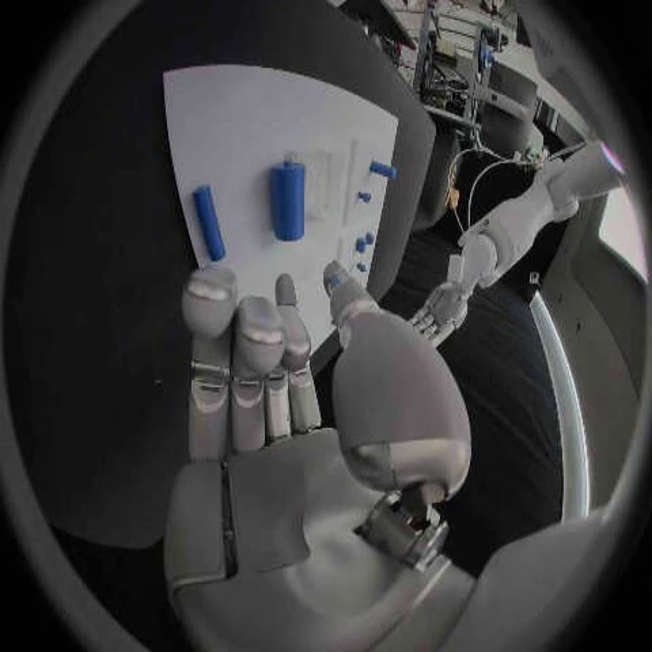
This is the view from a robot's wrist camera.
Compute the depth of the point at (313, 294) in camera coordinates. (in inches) Roughly 12.6 inches from the viewpoint.
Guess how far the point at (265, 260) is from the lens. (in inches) It's 8.0 inches away.
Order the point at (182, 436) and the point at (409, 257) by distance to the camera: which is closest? The point at (182, 436) is nearer the lens.
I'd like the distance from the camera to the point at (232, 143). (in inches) Around 4.4 inches.
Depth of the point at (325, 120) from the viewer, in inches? Looks like 6.2 inches.
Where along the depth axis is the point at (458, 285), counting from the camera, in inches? I'd estimate 13.1 inches.
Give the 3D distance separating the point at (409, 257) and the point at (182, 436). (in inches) Just about 92.1 inches.
